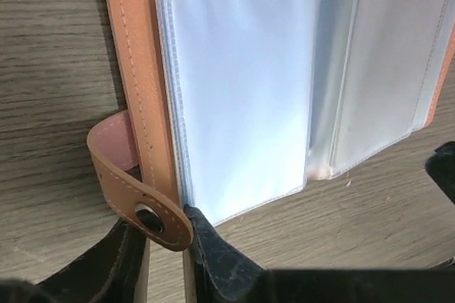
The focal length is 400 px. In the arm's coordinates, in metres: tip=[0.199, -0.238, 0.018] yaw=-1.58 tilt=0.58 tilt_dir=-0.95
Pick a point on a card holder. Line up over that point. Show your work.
Card holder: pixel (305, 55)
Where the gripper would land: (156, 204)
Error right in the image: about 0.051 m
Error up in the image: about 0.054 m
Image right, in the arm's axes = (cos(yaw), sin(yaw)) = (cos(-1.58), sin(-1.58)) = (-0.009, -1.000)
Image up, in the arm's axes = (-sin(yaw), cos(yaw)) = (1.000, -0.009)
Move = error right * image right + error up * image up = 0.051 * (-0.009, -1.000) + 0.054 * (1.000, -0.009) = (0.054, -0.051) m
Target = tip + move = (0.199, -0.238) + (0.054, -0.051) = (0.253, -0.289) m
Length of the move = sqrt(0.054^2 + (-0.051)^2) = 0.074 m
Lined up already (within 0.02 m)? 0.074 >= 0.02, so no
